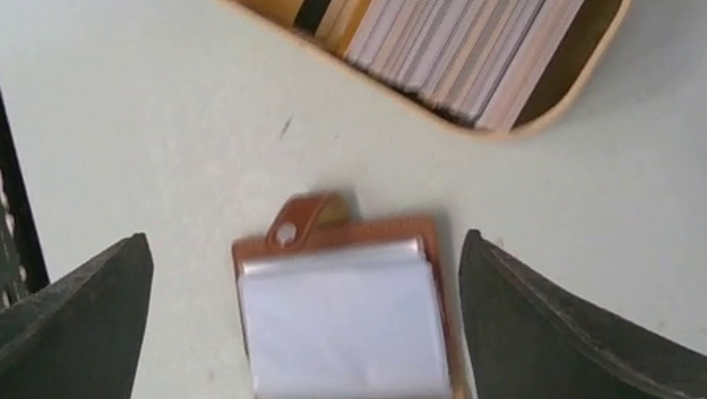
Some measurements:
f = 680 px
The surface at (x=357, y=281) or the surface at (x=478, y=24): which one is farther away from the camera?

The surface at (x=357, y=281)

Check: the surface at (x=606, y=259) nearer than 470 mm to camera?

Yes

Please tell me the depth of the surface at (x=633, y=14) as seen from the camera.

Approx. 287 mm

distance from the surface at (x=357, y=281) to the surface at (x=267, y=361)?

Approx. 62 mm

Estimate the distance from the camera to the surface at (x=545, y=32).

Approx. 249 mm

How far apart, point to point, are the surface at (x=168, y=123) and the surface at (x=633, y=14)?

Approx. 229 mm

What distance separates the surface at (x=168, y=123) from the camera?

Approx. 357 mm

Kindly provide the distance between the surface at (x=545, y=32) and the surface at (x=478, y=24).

Approx. 24 mm

